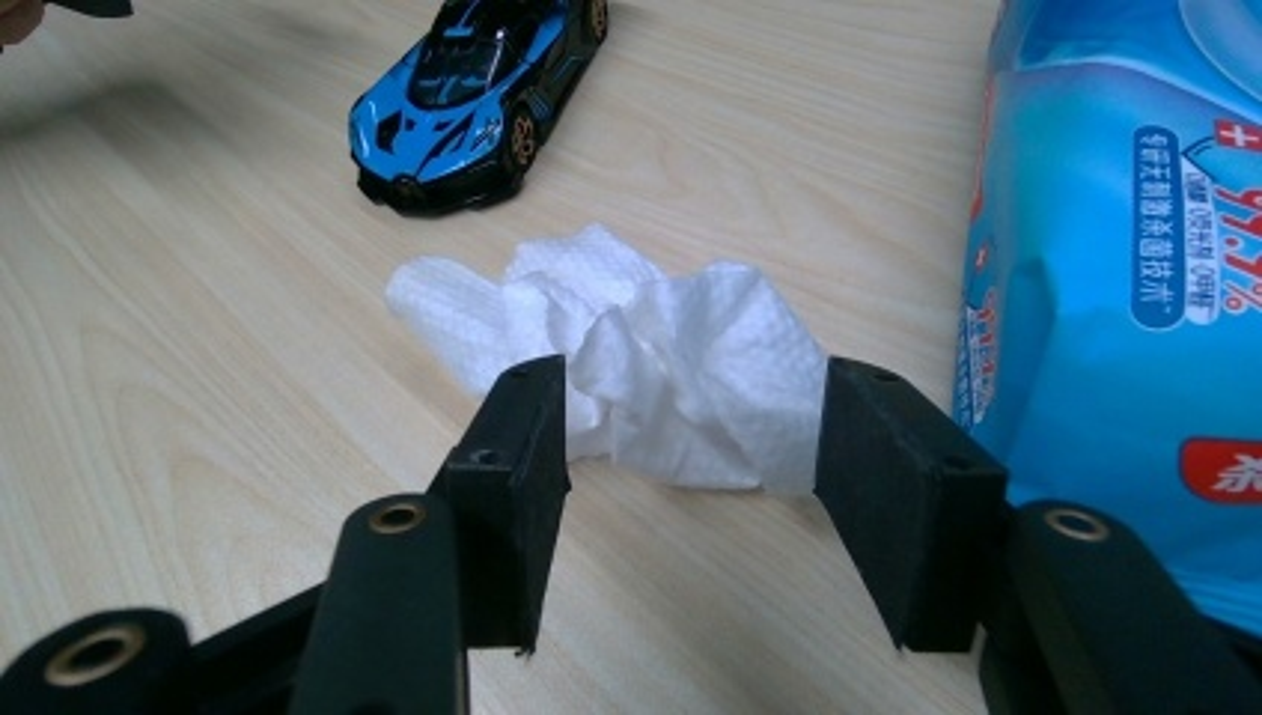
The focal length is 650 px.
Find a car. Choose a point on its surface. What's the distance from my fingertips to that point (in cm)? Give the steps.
Where the fingertips would meet: pixel (680, 407), depth: about 11.2 cm
Car: pixel (453, 120), depth: about 22.4 cm
Ahead = object depth - fingertip depth = 22.4 - 11.2 = 11.2 cm
Right of the fingertips: about -7.0 cm
Down from the fingertips: about -9.1 cm
Distance = sqrt(ahead^2 + right^2 + down^2) = sqrt(11.2^2 + (-7.0)^2 + (-9.1)^2) = 16.0 cm
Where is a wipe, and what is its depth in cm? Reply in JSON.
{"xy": [694, 356], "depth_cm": 12.2}
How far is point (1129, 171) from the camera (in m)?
0.103
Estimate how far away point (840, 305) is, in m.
0.178
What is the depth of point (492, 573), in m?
0.073
